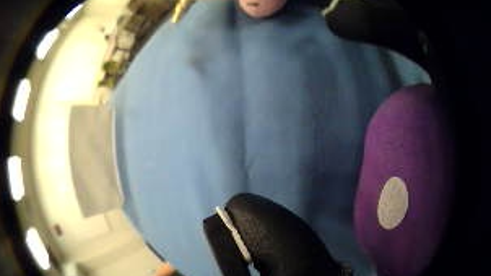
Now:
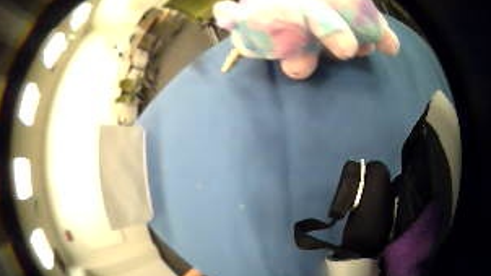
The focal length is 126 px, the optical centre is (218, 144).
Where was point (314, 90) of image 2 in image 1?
[285, 27]
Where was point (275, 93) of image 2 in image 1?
[233, 38]
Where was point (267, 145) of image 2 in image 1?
[219, 104]
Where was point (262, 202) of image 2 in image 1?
[213, 185]
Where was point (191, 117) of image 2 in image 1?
[148, 85]
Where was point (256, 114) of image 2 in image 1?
[208, 66]
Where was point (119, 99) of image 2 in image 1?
[102, 83]
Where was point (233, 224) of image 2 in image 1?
[185, 212]
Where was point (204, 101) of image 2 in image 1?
[161, 65]
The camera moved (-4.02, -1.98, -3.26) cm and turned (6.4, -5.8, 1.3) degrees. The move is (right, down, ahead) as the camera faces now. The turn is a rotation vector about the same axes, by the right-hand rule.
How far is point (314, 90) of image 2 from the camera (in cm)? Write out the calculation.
Match in image 1: (285, 27)
Lens distortion: too large to triangulate
Depth by eye ≈ 8.9 cm
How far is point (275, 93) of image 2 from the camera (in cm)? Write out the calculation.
Match in image 1: (233, 38)
Lens distortion: too large to triangulate
Depth by eye ≈ 11.6 cm
